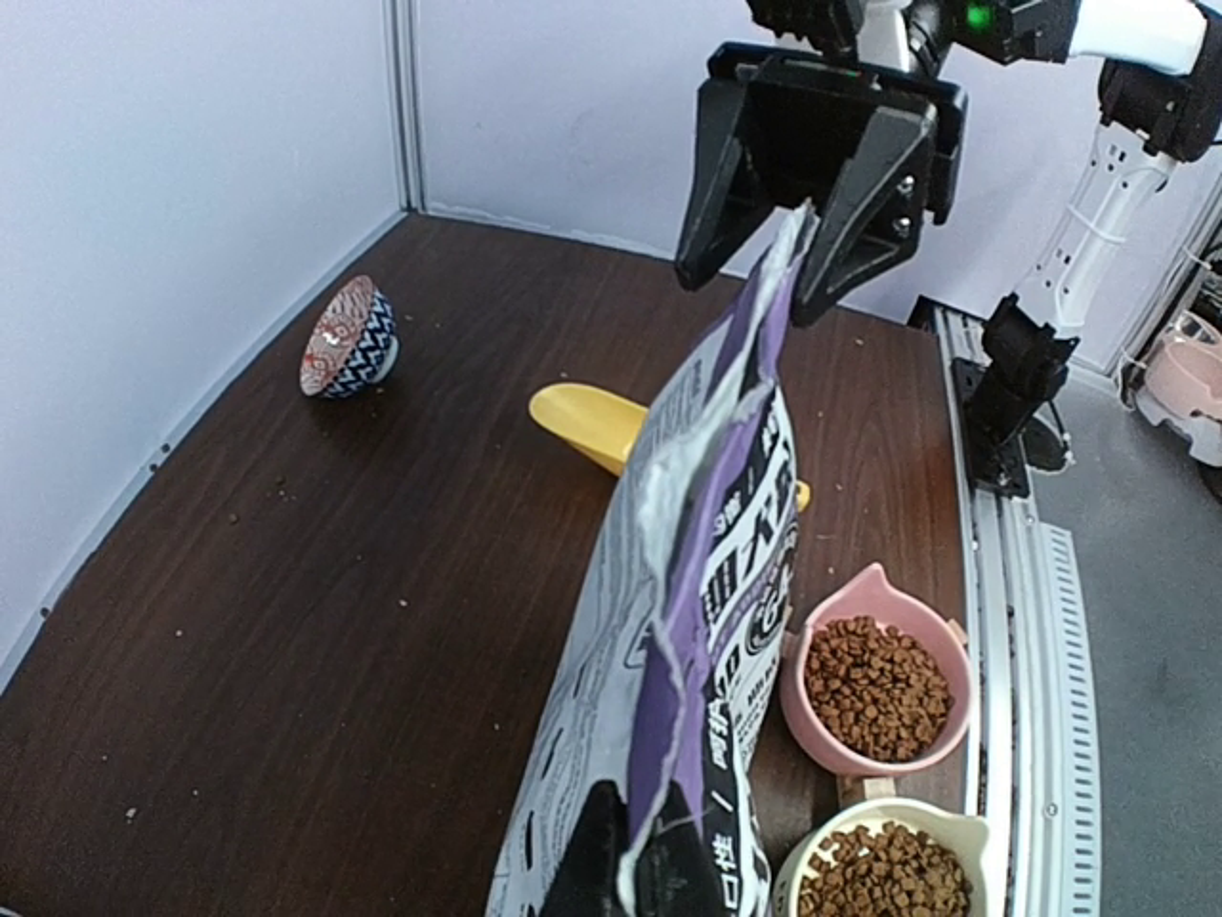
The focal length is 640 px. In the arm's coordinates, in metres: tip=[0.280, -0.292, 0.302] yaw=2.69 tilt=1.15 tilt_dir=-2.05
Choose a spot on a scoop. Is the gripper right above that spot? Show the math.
Scoop: pixel (592, 419)
Where the gripper would land: (635, 811)
Offset right in the image: about -0.018 m
Offset up in the image: about 0.336 m
Image right, in the arm's axes = (cos(yaw), sin(yaw)) = (cos(2.69), sin(2.69)) = (-0.900, 0.436)
Image up, in the arm's axes = (-sin(yaw), cos(yaw)) = (-0.436, -0.900)
Move = offset right * image right + offset up * image up = -0.018 * (-0.900, 0.436) + 0.336 * (-0.436, -0.900) = (-0.130, -0.310) m
Target = tip + move = (0.280, -0.292) + (-0.130, -0.310) = (0.150, -0.602) m
Length of the move = sqrt((-0.130)^2 + (-0.310)^2) = 0.336 m
Lined up (within 0.02 m)? 0.336 >= 0.02, so no
